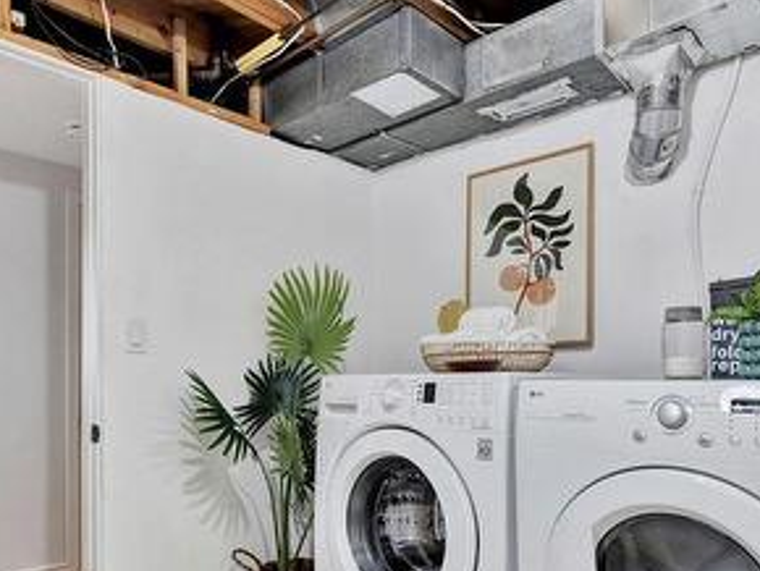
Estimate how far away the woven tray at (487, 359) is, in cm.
176.9
